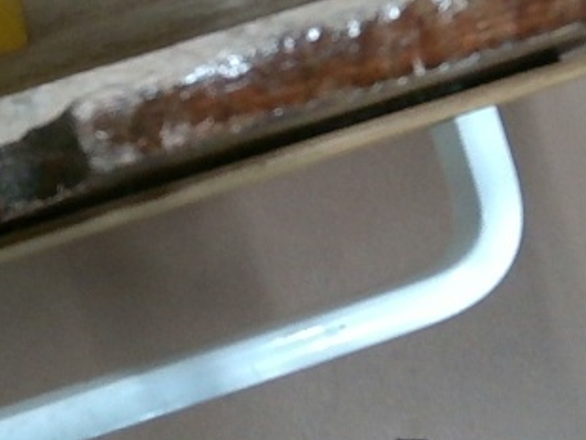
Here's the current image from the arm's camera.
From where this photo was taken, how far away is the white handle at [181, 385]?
approximately 12.5 cm
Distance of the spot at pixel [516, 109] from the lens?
approximately 28.9 cm
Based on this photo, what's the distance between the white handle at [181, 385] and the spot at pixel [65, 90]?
approximately 5.6 cm
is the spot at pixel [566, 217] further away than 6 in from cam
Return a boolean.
true
